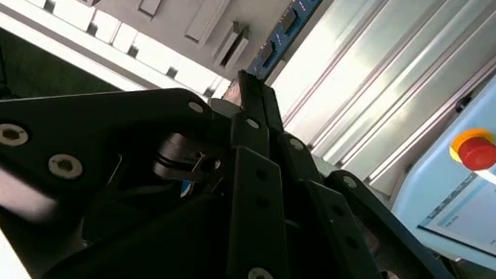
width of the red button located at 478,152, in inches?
Around 1.2 inches.
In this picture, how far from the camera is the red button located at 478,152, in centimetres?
Around 32.0 centimetres.
